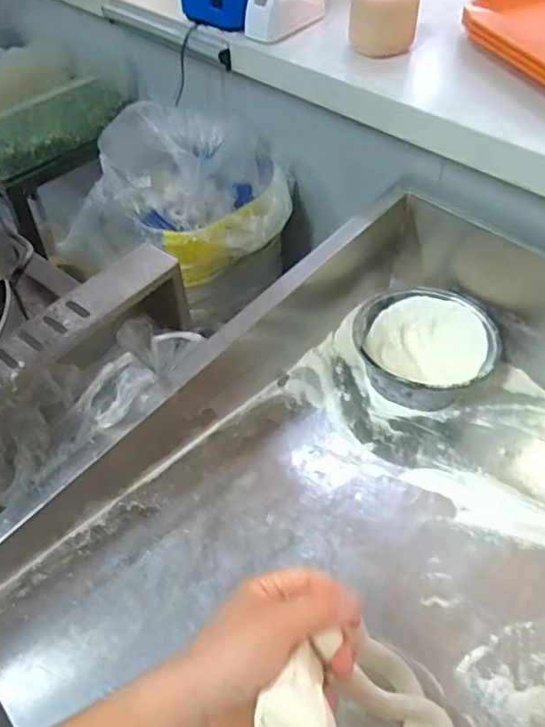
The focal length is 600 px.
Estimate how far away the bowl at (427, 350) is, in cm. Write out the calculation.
Edge pixels: (354, 344), (502, 344)
Actual size ≈ 18.4 cm
Apparent size = 502 - 354 = 148 px
Depth = focal length × actual size / apparent size = 600 × 18.4 / 148 = 74.6 cm
